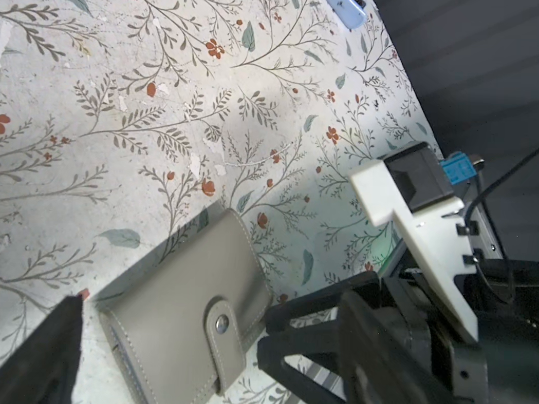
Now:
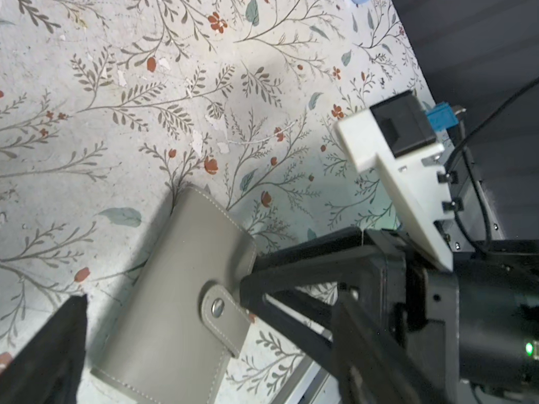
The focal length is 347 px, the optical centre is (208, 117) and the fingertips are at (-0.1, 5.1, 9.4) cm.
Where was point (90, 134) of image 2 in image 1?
[92, 158]
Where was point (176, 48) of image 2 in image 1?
[175, 74]
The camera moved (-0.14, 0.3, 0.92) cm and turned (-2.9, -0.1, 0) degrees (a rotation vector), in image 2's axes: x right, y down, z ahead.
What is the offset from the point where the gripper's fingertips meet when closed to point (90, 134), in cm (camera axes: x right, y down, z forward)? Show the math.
Same point in image 1: (92, 158)
Lens distortion: small
Corrected for the turn = (92, 158) rotated by (2.9, 0.1, 0) degrees = (93, 140)
Parallax in y = 140 - 134 = 6 px, too small to triangulate
Estimated depth: about 20.7 cm
Right of the camera = (x - centre x) * depth / focal length = (90 - 208) * 20.7 / 347 = -7.0 cm
Down from the camera = (y - centre y) * depth / focal length = (134 - 117) * 20.7 / 347 = 1.0 cm
Offset = (right, down, depth) - fingertips = (-7.0, 1.0, 20.7) - (-0.1, 5.1, 9.4) = (-6.9, -4.1, 11.3) cm
Is that point where the fingertips would close? no
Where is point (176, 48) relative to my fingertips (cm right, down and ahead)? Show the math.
Same point in image 1: (175, 74)
Lens distortion: small
Corrected for the turn = (175, 74) rotated by (2.9, 0.1, 0) degrees = (175, 56)
Parallax in y = 56 - 48 = 8 px, too small to triangulate
Estimated depth: about 26.1 cm
Right of the camera: about -2.4 cm
Down from the camera: about -4.9 cm
Offset = (right, down, depth) - fingertips = (-2.4, -4.9, 26.1) - (-0.1, 5.1, 9.4) = (-2.3, -10.0, 16.7) cm
Is that point where the fingertips would close? no
